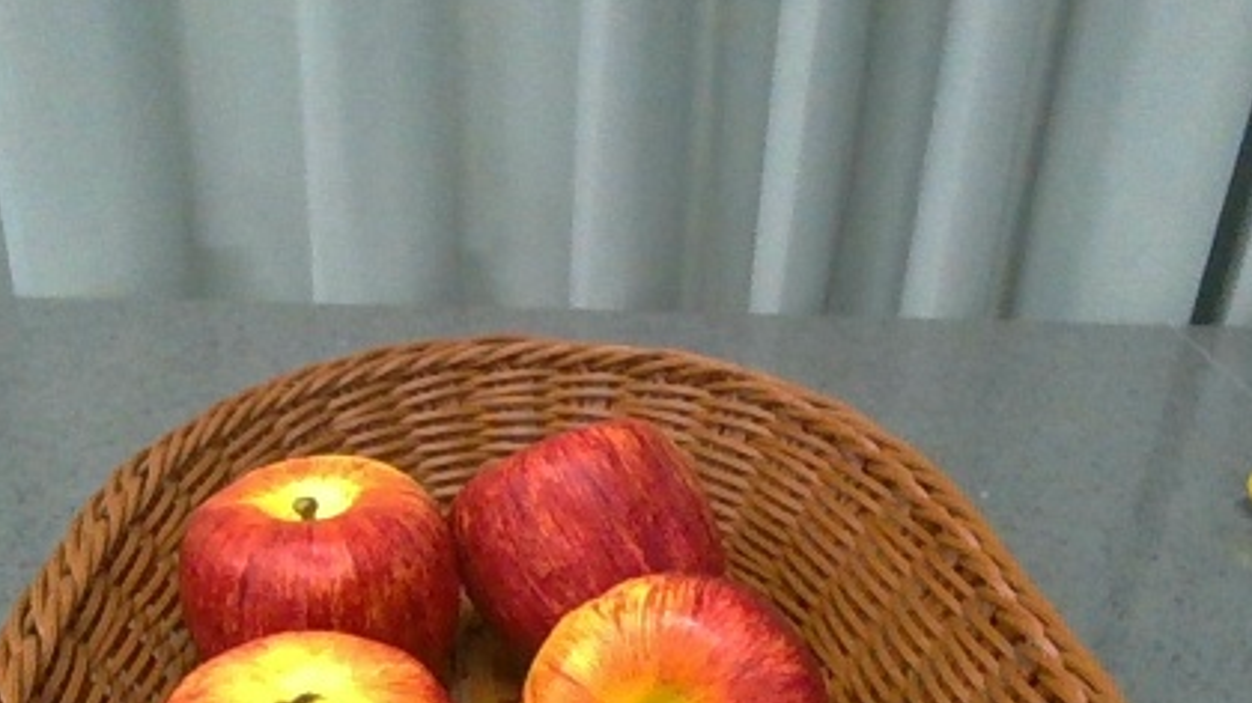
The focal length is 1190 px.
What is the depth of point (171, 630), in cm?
32.0
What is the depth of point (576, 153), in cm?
61.9
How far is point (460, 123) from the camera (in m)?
0.63
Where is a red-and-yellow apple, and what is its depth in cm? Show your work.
Position in the image: (314, 543)
Edges: (180, 550), (453, 567)
Span in pixels = sqrt((453 - 180)**2 + (567 - 550)**2) = 274 px
Real span ~ 6.8 cm
Depth = focal length * real span / span in pixels = 1190 * 6.8 / 274 = 29.5 cm
